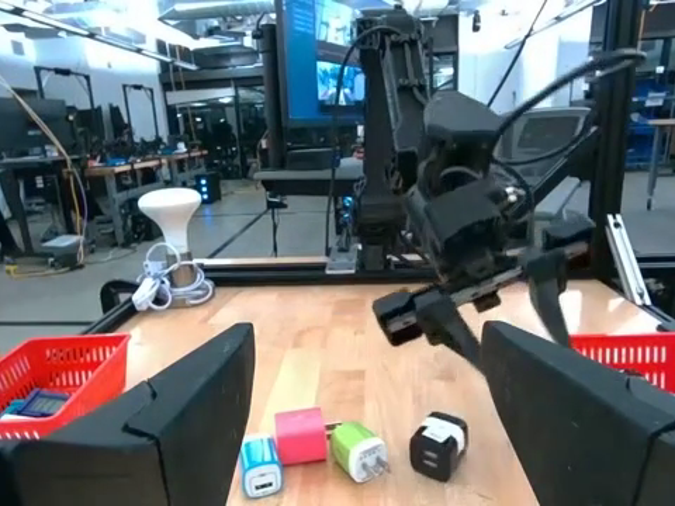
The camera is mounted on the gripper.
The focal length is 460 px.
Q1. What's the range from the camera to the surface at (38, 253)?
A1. The camera is 398.0 cm from the surface at (38, 253).

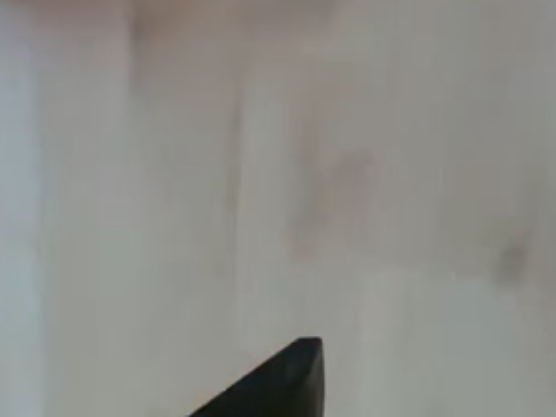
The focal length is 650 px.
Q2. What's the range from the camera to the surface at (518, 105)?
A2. The camera is 16.3 cm from the surface at (518, 105).

